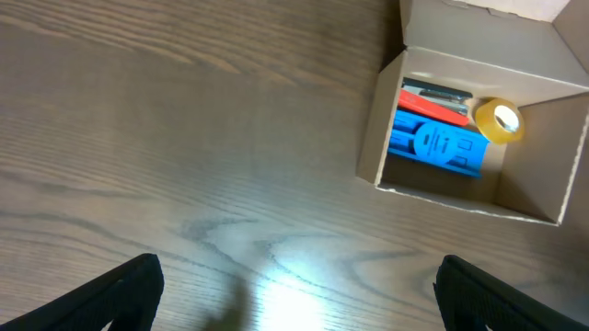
<question>Suppose the picture were reflected as in a mirror. Where would the gripper sit relative to the blue magnetic whiteboard duster, right or left?</question>
<answer>right</answer>
<question>Which way should a virtual pan shift the view, right or left, so that the yellow tape roll drifts toward the centre?</question>
<answer>right</answer>
